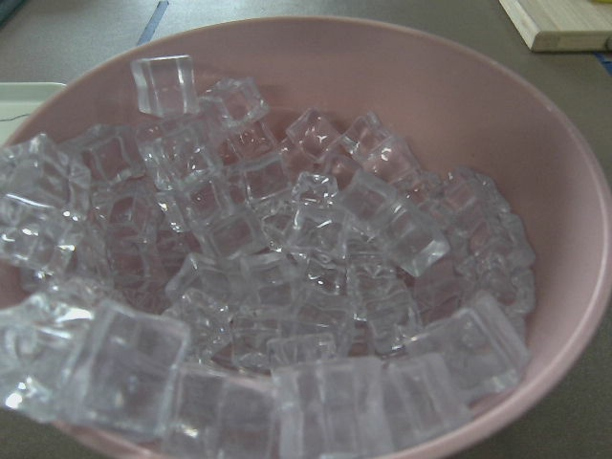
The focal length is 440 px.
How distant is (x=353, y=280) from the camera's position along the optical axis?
19.5 centimetres

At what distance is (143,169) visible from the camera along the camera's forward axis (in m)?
0.20

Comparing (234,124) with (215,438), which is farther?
(234,124)

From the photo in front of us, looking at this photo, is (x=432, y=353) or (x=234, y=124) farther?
(x=234, y=124)

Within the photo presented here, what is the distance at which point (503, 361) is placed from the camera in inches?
4.70

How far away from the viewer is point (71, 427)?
0.09 m

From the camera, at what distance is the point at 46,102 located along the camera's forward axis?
17.3cm

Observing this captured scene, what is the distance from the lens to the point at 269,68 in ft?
0.73

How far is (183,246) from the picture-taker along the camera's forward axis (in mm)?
207

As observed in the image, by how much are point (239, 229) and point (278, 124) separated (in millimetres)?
64

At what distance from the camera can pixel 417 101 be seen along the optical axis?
21.3 cm

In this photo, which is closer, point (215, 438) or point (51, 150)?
point (215, 438)

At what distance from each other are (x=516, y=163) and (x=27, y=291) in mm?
186

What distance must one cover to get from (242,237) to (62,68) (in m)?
0.28

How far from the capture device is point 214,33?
210 mm

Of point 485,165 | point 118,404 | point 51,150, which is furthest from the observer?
point 485,165

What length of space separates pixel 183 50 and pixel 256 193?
74mm

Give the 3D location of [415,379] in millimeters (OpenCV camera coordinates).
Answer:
(28, 37, 113)

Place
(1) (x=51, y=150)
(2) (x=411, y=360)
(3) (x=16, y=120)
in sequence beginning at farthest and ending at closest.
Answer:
(3) (x=16, y=120)
(1) (x=51, y=150)
(2) (x=411, y=360)

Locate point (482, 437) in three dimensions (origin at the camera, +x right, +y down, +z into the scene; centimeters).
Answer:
(3.7, 4.4, 9.4)

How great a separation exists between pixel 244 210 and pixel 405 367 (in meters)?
0.12

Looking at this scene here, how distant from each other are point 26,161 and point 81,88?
1.78 inches

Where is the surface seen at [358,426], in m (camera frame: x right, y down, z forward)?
(0.011, 0.041, 0.094)
